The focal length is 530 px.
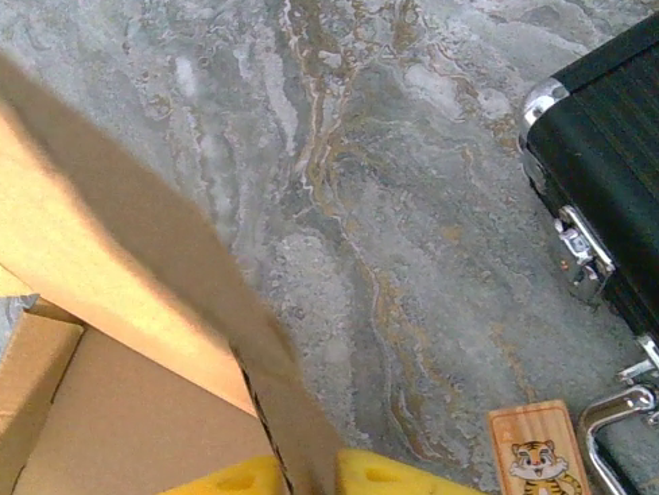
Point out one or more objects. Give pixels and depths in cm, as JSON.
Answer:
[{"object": "tiger-printed wooden block", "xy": [546, 472], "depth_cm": 18.6}, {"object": "open box tray", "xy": [101, 452], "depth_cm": 26.6}, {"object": "metal handle", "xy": [607, 410], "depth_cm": 17.9}, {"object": "black case", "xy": [654, 155], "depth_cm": 15.8}]

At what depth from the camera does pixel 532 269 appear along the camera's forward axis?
0.732ft

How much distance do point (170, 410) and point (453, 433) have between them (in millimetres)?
138

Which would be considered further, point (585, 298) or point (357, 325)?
point (357, 325)

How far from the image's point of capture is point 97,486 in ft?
0.861

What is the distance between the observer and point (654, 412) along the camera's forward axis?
168 mm

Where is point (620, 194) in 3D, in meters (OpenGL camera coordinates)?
(0.086, 0.015, -0.159)

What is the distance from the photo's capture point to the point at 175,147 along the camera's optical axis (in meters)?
0.315

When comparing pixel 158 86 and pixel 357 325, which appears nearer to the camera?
pixel 357 325

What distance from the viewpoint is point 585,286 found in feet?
0.621

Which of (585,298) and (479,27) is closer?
(585,298)

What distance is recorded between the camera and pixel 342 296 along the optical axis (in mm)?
249

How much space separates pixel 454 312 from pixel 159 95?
0.753ft

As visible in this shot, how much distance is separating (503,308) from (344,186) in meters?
0.096

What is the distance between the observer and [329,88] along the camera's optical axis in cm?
28.8

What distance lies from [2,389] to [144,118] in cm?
17.9

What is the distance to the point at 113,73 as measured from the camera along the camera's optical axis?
0.356m

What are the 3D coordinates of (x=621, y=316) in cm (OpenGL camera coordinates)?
(11.2, -2.7, -20.5)
